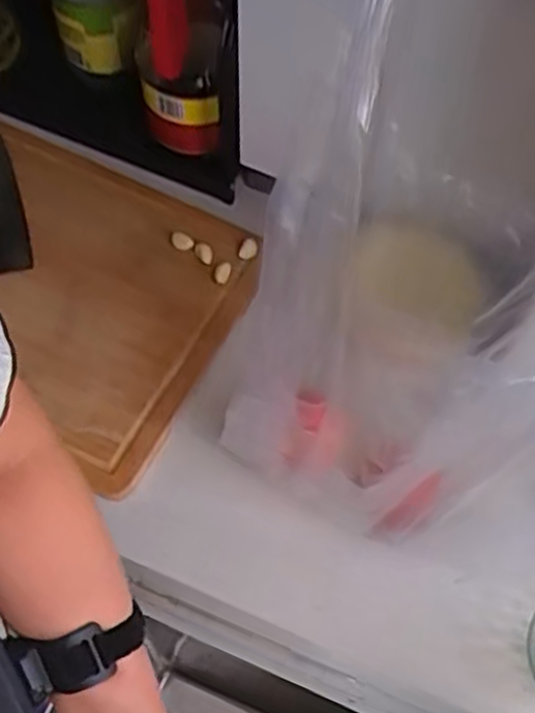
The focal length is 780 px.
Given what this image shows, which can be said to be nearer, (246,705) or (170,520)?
(170,520)

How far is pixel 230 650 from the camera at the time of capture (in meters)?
0.614

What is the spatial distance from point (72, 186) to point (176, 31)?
170 mm

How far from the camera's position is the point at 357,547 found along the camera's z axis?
0.623 metres

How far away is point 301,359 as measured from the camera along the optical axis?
1.552 feet

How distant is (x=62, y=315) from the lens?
734 mm

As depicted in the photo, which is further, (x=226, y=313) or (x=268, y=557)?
(x=226, y=313)

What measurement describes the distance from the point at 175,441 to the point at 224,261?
0.183 meters

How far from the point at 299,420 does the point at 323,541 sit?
0.143 metres

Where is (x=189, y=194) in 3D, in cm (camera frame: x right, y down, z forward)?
(-7.6, -15.3, 81.9)

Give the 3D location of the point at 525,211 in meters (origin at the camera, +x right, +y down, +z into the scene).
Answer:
(0.140, -0.075, 0.438)

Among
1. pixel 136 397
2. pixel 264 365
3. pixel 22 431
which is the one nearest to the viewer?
pixel 22 431

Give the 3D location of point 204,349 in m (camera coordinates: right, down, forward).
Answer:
(-0.056, -0.002, 0.715)

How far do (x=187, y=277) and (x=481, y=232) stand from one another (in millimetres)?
348

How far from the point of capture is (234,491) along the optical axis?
2.155 ft

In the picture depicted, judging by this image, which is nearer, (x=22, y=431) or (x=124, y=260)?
(x=22, y=431)

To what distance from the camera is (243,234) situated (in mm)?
772

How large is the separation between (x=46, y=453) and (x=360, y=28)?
271 millimetres

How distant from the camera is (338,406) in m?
0.592

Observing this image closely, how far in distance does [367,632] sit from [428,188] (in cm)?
34.7

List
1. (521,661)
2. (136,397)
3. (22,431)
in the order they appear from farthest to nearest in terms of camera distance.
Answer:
(136,397)
(521,661)
(22,431)

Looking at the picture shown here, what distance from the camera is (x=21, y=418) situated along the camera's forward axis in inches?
17.34

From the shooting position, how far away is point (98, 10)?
80.0cm
